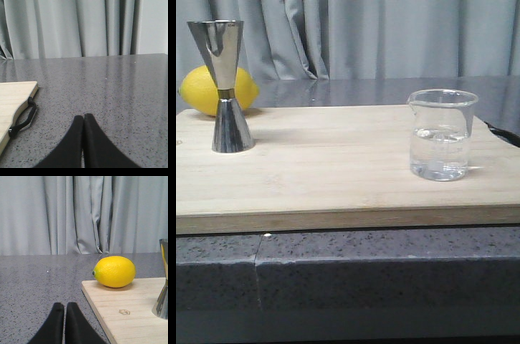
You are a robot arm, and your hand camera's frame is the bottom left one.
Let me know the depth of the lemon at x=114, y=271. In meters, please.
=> 0.365 m.
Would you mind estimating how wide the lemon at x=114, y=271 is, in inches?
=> 3.4 in.
